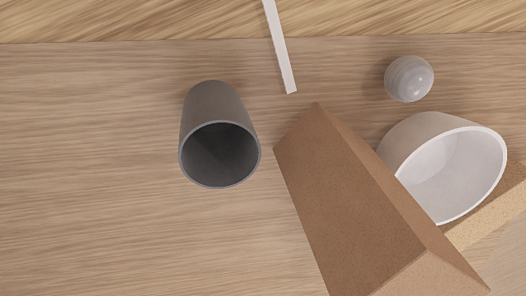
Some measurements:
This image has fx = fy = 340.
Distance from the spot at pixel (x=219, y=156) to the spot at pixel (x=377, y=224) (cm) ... 13.6
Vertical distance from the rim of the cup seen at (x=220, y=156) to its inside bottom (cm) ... 7.5
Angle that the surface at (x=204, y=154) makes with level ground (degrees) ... 88
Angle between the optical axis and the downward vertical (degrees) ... 34
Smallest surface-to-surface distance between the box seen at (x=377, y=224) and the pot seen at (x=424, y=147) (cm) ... 0.7
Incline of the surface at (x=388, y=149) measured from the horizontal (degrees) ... 76
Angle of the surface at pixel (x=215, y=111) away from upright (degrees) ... 1
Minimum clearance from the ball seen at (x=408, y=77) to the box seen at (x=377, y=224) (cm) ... 4.7
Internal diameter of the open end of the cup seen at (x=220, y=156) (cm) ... 5.3
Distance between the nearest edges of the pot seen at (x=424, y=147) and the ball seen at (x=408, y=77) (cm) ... 2.9
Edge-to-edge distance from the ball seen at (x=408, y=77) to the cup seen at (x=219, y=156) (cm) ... 12.3
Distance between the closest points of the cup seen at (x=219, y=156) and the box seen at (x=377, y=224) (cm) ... 4.4
